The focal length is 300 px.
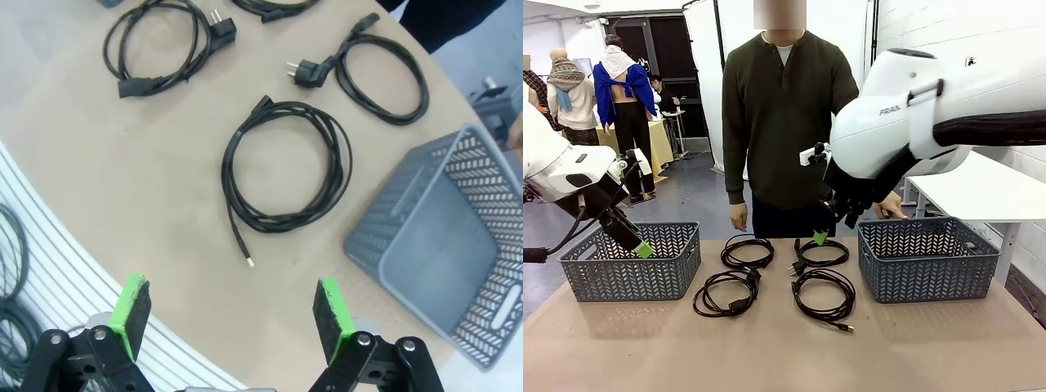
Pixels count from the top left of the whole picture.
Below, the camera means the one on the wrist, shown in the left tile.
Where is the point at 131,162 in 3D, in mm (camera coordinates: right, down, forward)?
(-176, -52, 370)

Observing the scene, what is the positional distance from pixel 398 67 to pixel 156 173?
0.395 metres

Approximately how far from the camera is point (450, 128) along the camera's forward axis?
41.4cm

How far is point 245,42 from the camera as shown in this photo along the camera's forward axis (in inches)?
15.08

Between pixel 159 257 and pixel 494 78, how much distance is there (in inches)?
79.99

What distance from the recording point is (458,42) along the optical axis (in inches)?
51.79

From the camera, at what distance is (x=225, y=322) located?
369mm

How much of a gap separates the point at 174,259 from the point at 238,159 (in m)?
0.153

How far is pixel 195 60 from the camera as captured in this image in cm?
36.5

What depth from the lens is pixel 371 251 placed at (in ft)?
0.996

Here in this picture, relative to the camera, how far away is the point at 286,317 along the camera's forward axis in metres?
0.375

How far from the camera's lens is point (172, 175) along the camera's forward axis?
1.221ft

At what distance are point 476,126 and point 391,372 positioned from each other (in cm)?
32.5

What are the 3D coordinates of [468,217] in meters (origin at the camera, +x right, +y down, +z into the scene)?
(0.343, 0.027, 0.413)
